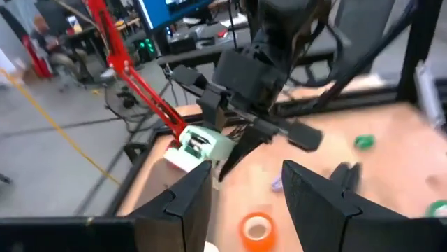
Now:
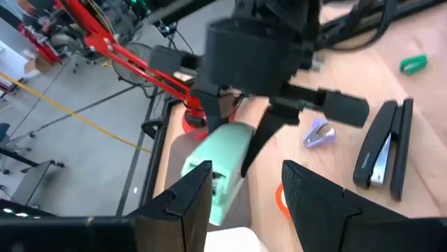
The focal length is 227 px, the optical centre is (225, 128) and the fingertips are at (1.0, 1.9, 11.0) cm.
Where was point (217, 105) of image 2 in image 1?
[214, 116]
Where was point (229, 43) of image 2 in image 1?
[235, 59]
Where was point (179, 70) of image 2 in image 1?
[190, 88]
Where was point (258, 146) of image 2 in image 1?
[236, 158]
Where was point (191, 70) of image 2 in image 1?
[200, 89]
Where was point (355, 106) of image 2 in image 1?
[313, 133]
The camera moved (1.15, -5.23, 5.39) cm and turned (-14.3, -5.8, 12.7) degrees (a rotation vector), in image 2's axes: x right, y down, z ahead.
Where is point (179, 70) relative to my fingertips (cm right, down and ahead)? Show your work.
Same point in image 1: (190, 88)
Lens distortion: small
Corrected for the turn = (190, 88) rotated by (14.3, 5.8, -12.7) degrees = (197, 34)
Shift in y = 34 - 70 = -36 px
Pixels from centre = 34 - 128 = -94 px
Depth = (focal length * move down - pixels from centre * move ahead) / shift = (227 * (-5.23) - (-94) * 5.39) / (-36) = (-1187.21 - (-506.66)) / (-36) = -680.55 / (-36) = 18.9 cm
Right of the camera = (x - centre x) * depth / focal length = (179 - 225) * 18.9 / 227 = -3.8 cm
Down from the camera = (y - centre y) * depth / focal length = (70 - 128) * 18.9 / 227 = -4.8 cm
Offset = (right, down, depth) - fingertips = (-3.8, -4.8, 18.9) - (1.0, 1.9, 11.0) = (-4.8, -6.7, 7.9) cm
Would closing now pinch that exact spot? no
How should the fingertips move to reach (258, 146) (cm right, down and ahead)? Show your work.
Same point in image 1: (236, 158)
Lens distortion: small
Corrected for the turn = (236, 158) rotated by (14.3, 5.8, -12.7) degrees = (259, 96)
Shift in y = 96 - 146 = -50 px
Pixels from centre = 96 - 128 = -32 px
Depth = (focal length * move down - pixels from centre * move ahead) / shift = (227 * (-5.23) - (-32) * 5.39) / (-50) = (-1187.21 - (-172.48)) / (-50) = -1014.73 / (-50) = 20.3 cm
Right of the camera = (x - centre x) * depth / focal length = (258 - 225) * 20.3 / 227 = 3.0 cm
Down from the camera = (y - centre y) * depth / focal length = (146 - 128) * 20.3 / 227 = 1.6 cm
Offset = (right, down, depth) - fingertips = (3.0, 1.6, 20.3) - (1.0, 1.9, 11.0) = (2.0, -0.3, 9.3) cm
Would closing now pinch that exact spot? no
